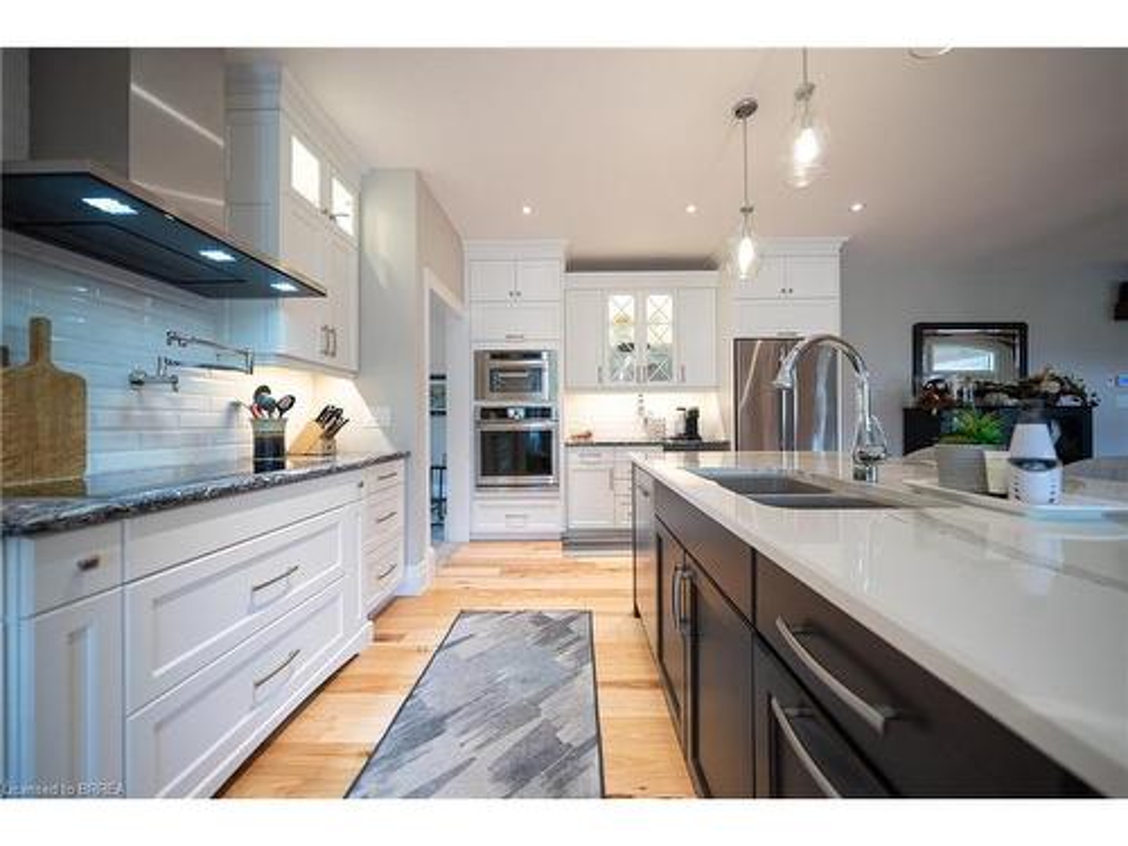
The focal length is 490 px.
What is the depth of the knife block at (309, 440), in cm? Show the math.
Endpoints: (290, 441), (330, 441)
True span ≈ 21.1 cm
Span in the image = 330 − 290 = 40 px
Distance from the camera = focal length × true span ÷ span in the image = 490 × 21.1 ÷ 40 = 258.5 cm
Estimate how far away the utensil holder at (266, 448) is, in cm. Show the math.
Endpoints: (268, 418), (270, 471)
True span ≈ 20.8 cm
Span in the image = √((270 − 268)² + (471 − 418)²) = 53 px
Distance from the camera = focal length × true span ÷ span in the image = 490 × 20.8 ÷ 53 = 192.3 cm
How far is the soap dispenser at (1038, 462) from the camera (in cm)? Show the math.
Endpoints: (1035, 407), (1035, 505)
True span ≈ 17.4 cm
Span in the image = 505 − 407 = 98 px
Distance from the camera = focal length × true span ÷ span in the image = 490 × 17.4 ÷ 98 = 87.0 cm
